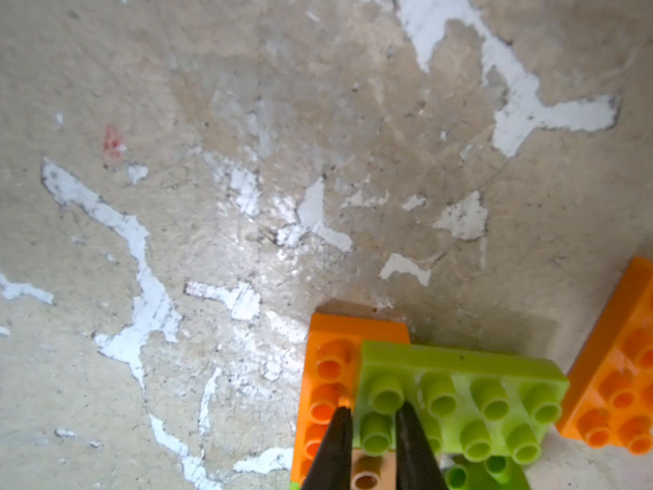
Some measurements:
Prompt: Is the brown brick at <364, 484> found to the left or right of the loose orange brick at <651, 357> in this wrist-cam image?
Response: left

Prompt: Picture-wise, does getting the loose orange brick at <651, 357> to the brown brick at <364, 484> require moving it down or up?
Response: down

